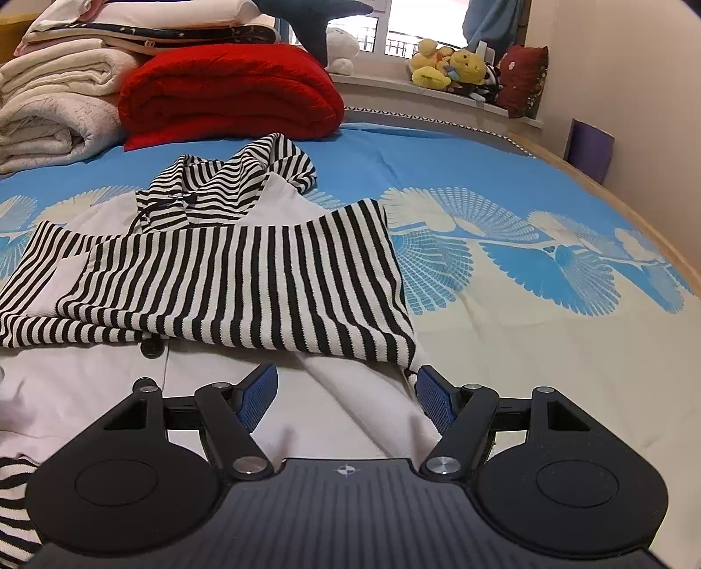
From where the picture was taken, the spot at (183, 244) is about 12.3 in away.
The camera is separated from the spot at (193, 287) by 10.7 in.
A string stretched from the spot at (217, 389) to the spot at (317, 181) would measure 19.1 in.
